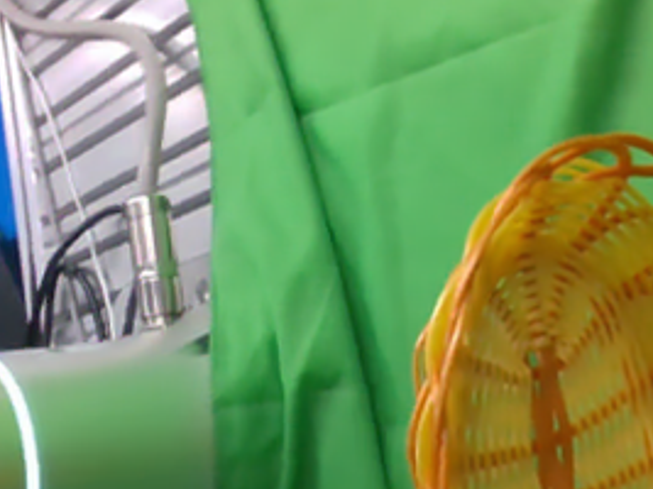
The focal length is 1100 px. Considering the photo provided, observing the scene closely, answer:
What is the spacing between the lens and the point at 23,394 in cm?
57.0

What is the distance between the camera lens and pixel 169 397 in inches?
24.31

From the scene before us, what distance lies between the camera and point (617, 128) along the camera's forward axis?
482mm

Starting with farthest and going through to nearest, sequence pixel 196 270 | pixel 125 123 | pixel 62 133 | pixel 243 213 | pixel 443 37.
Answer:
1. pixel 62 133
2. pixel 125 123
3. pixel 196 270
4. pixel 243 213
5. pixel 443 37

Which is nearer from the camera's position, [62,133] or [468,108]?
[468,108]

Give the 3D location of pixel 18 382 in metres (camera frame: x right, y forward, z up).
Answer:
(-0.157, 0.575, -0.071)

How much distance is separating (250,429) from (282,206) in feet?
0.419

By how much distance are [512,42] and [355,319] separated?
0.176 metres

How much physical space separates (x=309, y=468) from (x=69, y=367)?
0.141m

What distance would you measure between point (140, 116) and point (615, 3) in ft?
1.325

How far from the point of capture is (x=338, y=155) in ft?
2.042

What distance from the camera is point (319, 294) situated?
0.609 meters

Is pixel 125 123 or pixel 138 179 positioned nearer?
pixel 138 179

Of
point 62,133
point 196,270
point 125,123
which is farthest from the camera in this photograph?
point 62,133

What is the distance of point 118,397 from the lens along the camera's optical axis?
1.971ft

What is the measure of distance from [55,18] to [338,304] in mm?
408

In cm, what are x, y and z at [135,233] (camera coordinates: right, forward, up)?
(-11.8, 69.5, 0.7)

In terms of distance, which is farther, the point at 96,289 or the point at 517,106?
the point at 96,289

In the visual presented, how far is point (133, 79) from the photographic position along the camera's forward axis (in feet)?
2.620

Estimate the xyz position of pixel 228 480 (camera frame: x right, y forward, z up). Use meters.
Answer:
(-0.055, 0.623, -0.133)

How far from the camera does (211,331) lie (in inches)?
25.33

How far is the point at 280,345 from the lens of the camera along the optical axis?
2.027 feet

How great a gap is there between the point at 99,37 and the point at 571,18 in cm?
42.1
